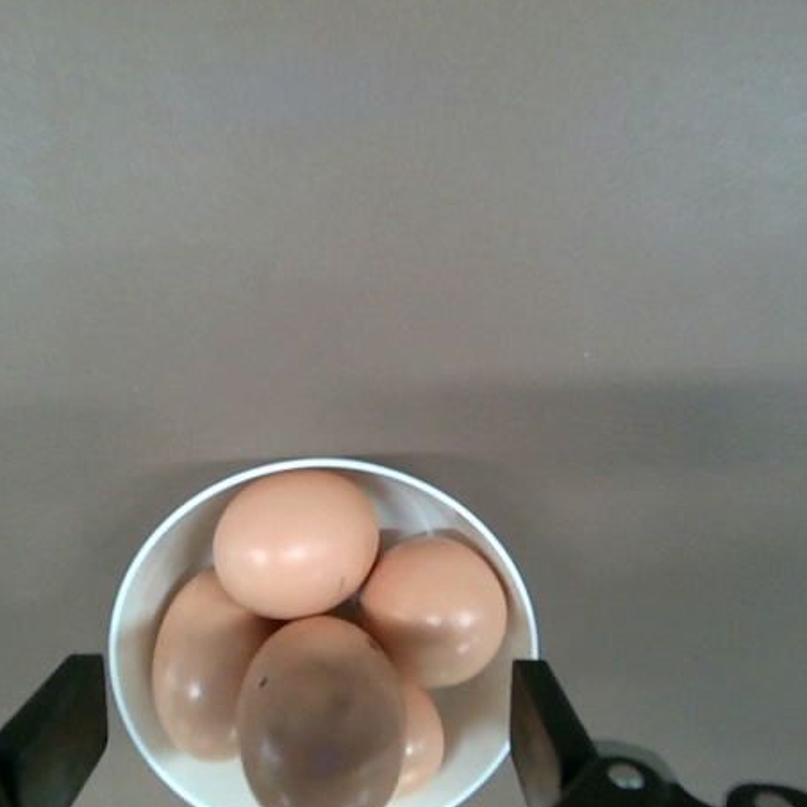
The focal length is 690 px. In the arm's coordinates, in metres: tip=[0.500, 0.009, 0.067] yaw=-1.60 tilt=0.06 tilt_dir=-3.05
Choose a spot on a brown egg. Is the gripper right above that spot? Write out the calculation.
Brown egg: pixel (322, 697)
Going straight down, the gripper lands at: (314, 671)
Error right in the picture ≈ 0.001 m
Error up in the picture ≈ -0.005 m
Picture right, in the arm's axes = (cos(yaw), sin(yaw)) = (cos(-1.60), sin(-1.60)) = (-0.029, -1.000)
Picture up, in the arm's axes = (-sin(yaw), cos(yaw)) = (1.000, -0.029)
Move = error right × picture right + error up × picture up = 0.001 × (-0.029, -1.000) + (-0.005) × (1.000, -0.029) = (-0.005, -0.001) m
Goal = tip + move = (0.500, 0.009) + (-0.005, -0.001) = (0.495, 0.008) m
Length of the move = √((-0.005)² + (-0.001)²) = 0.005 m
Lined up (within 0.02 m)? 0.005 < 0.02, so yes
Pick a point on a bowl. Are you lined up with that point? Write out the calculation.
Bowl: pixel (413, 507)
Going straight down, the gripper lands at: (314, 671)
Error right in the picture ≈ 0.027 m
Error up in the picture ≈ 0.026 m
Picture right, in the arm's axes = (cos(yaw), sin(yaw)) = (cos(-1.60), sin(-1.60)) = (-0.029, -1.000)
Picture up, in the arm's axes = (-sin(yaw), cos(yaw)) = (1.000, -0.029)
Move = error right × picture right + error up × picture up = 0.027 × (-0.029, -1.000) + 0.026 × (1.000, -0.029) = (0.025, -0.028) m
Goal = tip + move = (0.500, 0.009) + (0.025, -0.028) = (0.525, -0.019) m
Length of the move = √(0.025² + (-0.028)²) = 0.038 m
Lined up (within 0.02 m)? 0.038 ≥ 0.02, so no
